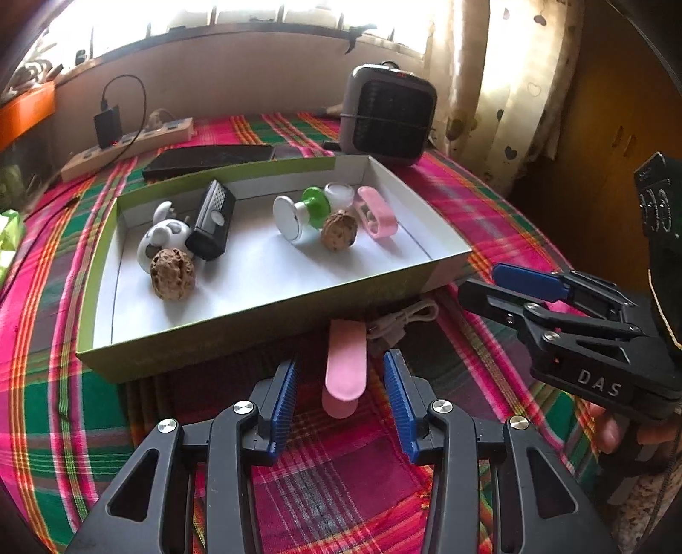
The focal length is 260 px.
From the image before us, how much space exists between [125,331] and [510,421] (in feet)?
0.630

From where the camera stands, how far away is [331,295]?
0.125 m

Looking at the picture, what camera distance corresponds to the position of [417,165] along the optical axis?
1.144 feet

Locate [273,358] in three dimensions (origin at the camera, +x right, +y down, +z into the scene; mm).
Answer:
(-36, 36, 132)

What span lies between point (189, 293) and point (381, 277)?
11.4 centimetres

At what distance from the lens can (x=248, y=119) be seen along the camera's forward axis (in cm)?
40.8

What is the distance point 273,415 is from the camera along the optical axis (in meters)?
0.076

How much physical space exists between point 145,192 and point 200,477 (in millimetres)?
204

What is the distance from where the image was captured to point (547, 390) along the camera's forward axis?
0.141 metres

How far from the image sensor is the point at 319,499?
0.090 m

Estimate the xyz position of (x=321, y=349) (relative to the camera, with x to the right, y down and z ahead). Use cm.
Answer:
(-1.1, 3.2, 14.1)

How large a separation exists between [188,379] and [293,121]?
1.556ft

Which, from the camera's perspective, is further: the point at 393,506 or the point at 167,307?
the point at 167,307

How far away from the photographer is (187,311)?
0.136 m

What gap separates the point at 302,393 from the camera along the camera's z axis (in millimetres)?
123

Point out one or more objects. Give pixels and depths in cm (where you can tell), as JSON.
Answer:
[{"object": "white cable", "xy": [405, 320]}, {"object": "walnuts", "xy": [173, 275], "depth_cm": 12.4}, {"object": "box", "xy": [239, 337], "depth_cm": 11.7}, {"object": "pink clip", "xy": [345, 367], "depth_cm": 11.3}]

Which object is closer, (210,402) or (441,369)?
(210,402)

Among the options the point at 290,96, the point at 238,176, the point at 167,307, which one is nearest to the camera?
the point at 167,307
